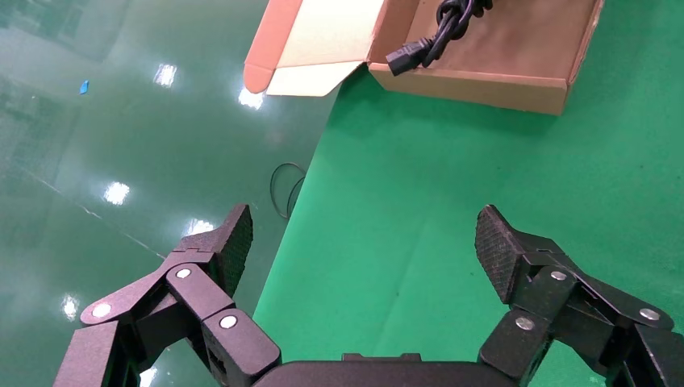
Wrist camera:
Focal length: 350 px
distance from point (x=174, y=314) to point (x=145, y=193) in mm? 525 mm
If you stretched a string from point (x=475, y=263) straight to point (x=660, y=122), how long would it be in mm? 189 mm
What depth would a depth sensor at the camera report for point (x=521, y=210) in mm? 317 mm
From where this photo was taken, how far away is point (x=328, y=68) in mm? 425 mm
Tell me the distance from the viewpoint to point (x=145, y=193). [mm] 552 mm
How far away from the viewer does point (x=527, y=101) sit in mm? 312 mm
